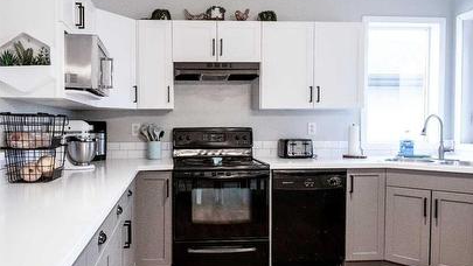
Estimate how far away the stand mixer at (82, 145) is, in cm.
252.7
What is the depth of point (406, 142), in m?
3.412
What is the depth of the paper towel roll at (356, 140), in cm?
340.6
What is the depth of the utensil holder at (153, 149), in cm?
331.2
